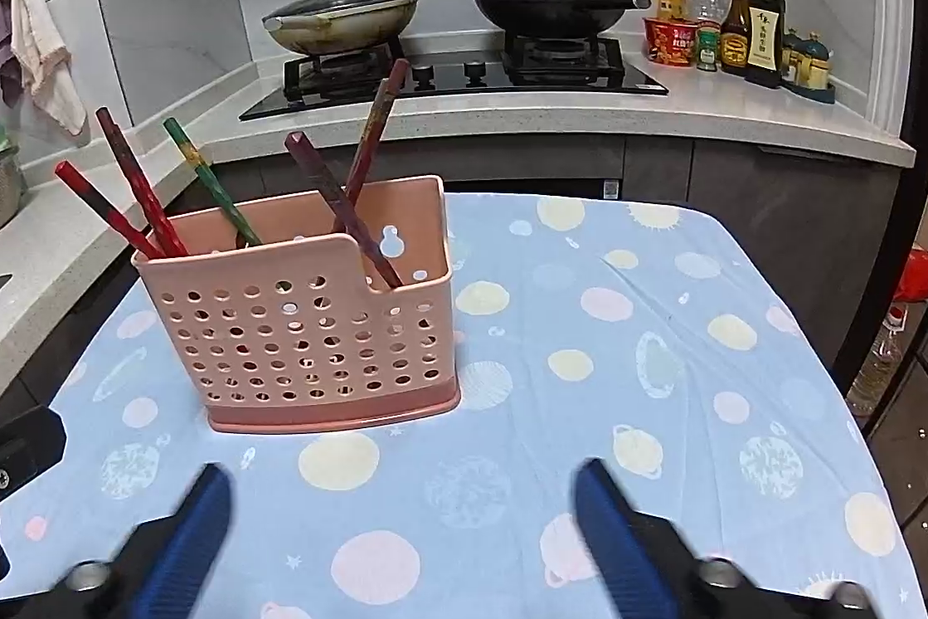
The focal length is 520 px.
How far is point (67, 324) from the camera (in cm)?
49.0
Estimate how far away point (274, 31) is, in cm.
85.0
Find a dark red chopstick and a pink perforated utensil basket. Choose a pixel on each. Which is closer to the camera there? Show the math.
Dark red chopstick: at (65, 170), depth ≈ 20.6 cm
Pink perforated utensil basket: at (282, 335), depth ≈ 29.9 cm
Compare the depths: 20.6 < 29.9
Answer: dark red chopstick
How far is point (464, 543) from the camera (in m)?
0.27
